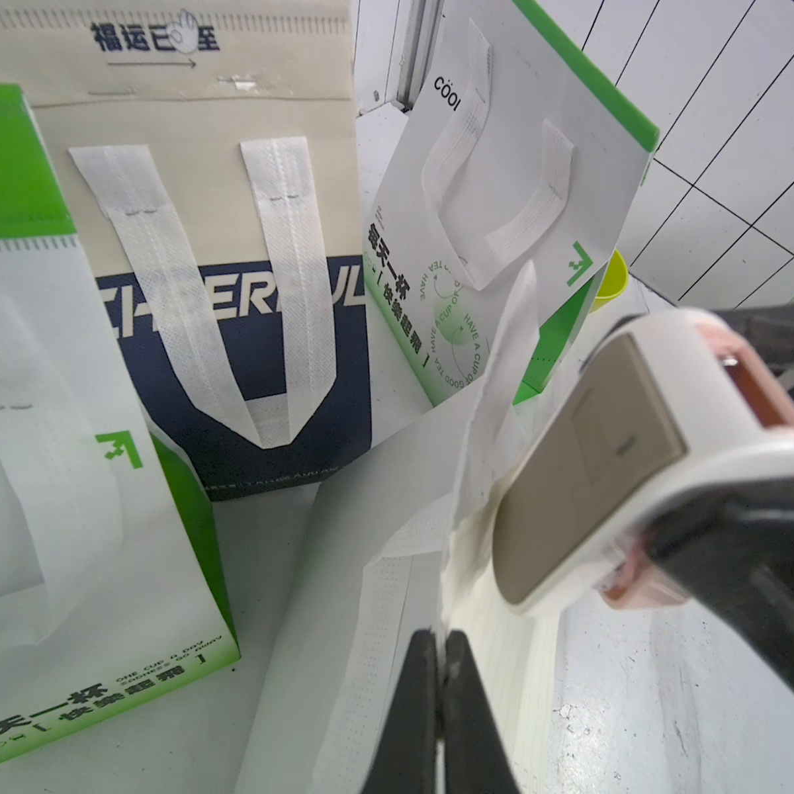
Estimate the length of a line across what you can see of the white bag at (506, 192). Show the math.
Real size ≈ 24.9 cm
Edges: (430, 400), (565, 35)
Size in the image = √((565 - 430)² + (400 - 35)²) = 389 px
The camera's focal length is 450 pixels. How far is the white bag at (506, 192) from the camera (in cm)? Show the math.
Distance = focal length × real size / size in the image = 450 × 24.9 / 389 = 28.8 cm
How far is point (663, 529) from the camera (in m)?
0.07
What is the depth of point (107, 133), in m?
0.15
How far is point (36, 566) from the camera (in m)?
0.15
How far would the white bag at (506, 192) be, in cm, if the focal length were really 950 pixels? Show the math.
Distance = focal length × real size / size in the image = 950 × 24.9 / 389 = 60.8 cm
